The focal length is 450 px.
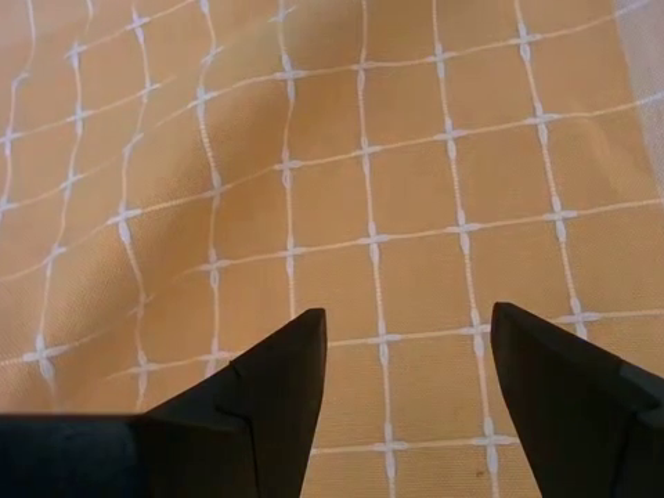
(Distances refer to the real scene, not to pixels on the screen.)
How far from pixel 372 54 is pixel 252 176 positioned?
69 mm

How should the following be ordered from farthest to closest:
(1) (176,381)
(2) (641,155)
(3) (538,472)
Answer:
(1) (176,381), (2) (641,155), (3) (538,472)

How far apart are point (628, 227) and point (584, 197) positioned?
17mm

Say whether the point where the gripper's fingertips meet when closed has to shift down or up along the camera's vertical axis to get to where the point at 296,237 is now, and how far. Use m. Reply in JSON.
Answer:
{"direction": "up", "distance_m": 0.025}

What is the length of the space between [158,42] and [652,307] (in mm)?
231

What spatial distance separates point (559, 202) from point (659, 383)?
0.322 ft

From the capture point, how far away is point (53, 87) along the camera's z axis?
228mm

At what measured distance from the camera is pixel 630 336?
13.3 centimetres

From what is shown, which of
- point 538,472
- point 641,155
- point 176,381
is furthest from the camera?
point 176,381

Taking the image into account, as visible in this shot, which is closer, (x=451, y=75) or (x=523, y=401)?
(x=523, y=401)

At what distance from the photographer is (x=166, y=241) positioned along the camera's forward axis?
0.610ft

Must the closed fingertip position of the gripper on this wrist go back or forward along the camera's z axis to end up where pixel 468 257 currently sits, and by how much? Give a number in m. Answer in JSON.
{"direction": "forward", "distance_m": 0.046}

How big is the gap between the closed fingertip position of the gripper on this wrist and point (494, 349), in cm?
2.0

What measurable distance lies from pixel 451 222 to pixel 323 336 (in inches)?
3.19

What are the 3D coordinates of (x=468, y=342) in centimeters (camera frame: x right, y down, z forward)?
(4.6, 3.2, 14.7)

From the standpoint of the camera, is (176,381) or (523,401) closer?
(523,401)

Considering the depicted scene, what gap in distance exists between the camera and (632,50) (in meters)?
0.153

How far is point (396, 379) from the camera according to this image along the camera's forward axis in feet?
0.497

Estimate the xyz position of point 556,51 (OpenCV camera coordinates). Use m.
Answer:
(0.084, -0.074, 0.161)

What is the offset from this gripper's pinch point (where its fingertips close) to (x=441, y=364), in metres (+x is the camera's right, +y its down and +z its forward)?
(0.018, 0.019, 0.040)

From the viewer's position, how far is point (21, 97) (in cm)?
23.2

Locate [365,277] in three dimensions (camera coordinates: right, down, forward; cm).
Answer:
(1.3, 1.0, 16.3)

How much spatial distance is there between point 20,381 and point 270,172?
5.23 inches

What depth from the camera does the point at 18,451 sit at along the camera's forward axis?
0.037 metres

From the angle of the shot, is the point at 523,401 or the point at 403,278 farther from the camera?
the point at 403,278

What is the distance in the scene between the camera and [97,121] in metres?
0.215

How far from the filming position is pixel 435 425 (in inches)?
5.70
